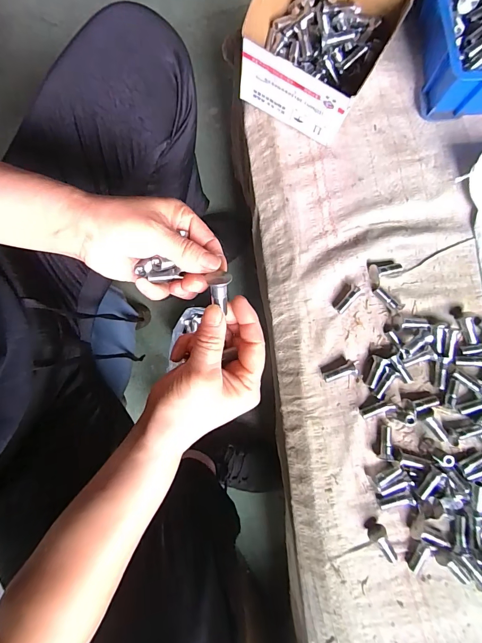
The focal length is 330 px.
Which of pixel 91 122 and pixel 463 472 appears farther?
pixel 463 472

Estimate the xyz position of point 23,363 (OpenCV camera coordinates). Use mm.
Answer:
(-199, 37, 302)

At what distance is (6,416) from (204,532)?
0.23 meters

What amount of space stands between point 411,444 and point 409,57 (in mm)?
482

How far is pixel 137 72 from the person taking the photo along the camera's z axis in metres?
0.32

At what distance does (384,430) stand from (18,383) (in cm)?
36.5

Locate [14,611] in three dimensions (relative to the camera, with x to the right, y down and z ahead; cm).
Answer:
(-15.3, 19.4, 23.2)

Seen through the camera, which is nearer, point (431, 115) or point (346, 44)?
point (346, 44)

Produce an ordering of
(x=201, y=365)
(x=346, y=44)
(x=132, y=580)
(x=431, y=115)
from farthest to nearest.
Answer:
(x=431, y=115) > (x=346, y=44) > (x=132, y=580) > (x=201, y=365)

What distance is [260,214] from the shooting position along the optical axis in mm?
410

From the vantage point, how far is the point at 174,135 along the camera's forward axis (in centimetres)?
38.1

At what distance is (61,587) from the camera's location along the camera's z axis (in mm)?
227

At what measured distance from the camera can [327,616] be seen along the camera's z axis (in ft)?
1.24

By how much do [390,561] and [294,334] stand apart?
0.25m

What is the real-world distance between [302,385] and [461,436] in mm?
176

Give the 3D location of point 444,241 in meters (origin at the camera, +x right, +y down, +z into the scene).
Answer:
(0.243, -0.097, 0.399)

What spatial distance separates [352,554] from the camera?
0.38m

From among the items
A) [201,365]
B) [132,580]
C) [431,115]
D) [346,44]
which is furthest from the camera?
[431,115]

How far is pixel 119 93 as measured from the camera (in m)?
0.32

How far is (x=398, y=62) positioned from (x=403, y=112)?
7.0cm

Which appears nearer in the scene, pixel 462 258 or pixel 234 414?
pixel 234 414

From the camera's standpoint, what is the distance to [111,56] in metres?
0.32

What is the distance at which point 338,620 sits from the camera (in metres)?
0.37
